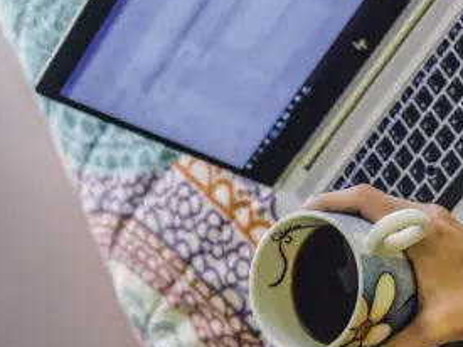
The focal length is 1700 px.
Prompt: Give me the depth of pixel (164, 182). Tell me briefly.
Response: 4.6 ft or so.

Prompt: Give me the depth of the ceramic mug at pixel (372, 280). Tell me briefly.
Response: 3.4 ft or so.

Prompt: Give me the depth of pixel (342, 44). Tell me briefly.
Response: 4.1 ft or so.

